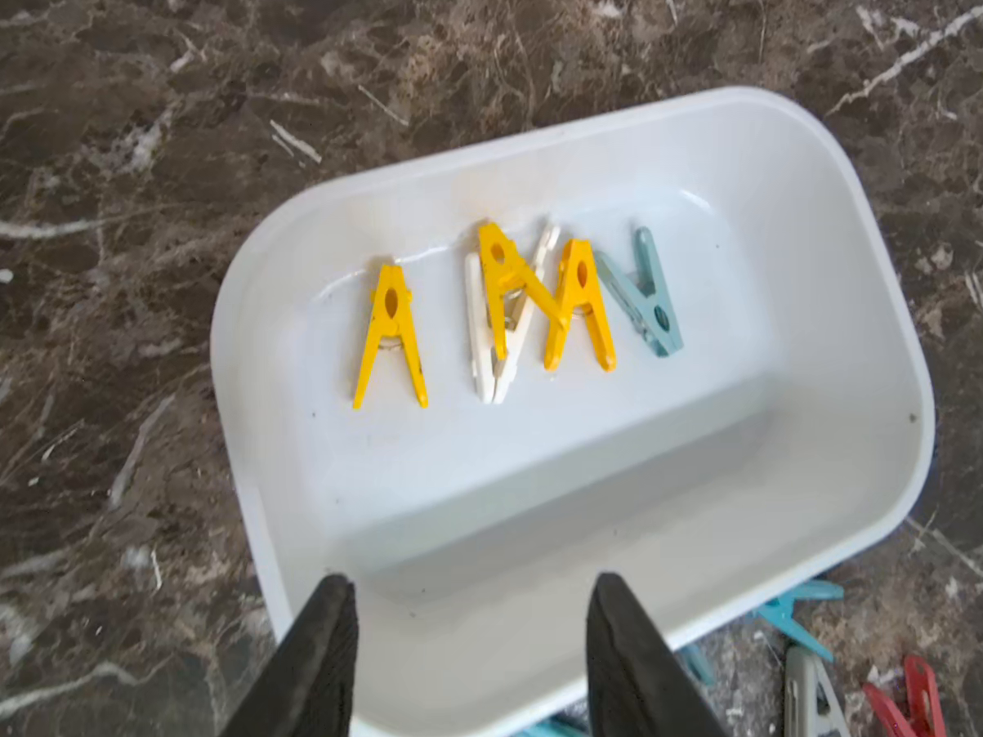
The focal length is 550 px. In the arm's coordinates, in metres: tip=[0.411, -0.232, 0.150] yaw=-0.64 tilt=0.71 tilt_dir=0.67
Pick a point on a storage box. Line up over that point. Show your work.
Storage box: at (883, 282)
Spot straight below the gripper: (398, 504)
Error right in the image ≈ 0.179 m
Error up in the image ≈ 0.078 m
Image right, in the arm's axes = (cos(yaw), sin(yaw)) = (cos(-0.64), sin(-0.64)) = (0.802, -0.597)
Image up, in the arm's axes = (-sin(yaw), cos(yaw)) = (0.597, 0.802)
Move = error right · image right + error up · image up = 0.179 · (0.802, -0.597) + 0.078 · (0.597, 0.802) = (0.190, -0.044) m
New position = tip + move = (0.411, -0.232) + (0.190, -0.044) = (0.601, -0.276) m
Distance to move = √(0.190² + (-0.044)²) = 0.195 m
Already lined up (within 0.02 m)? 0.195 ≥ 0.02, so no
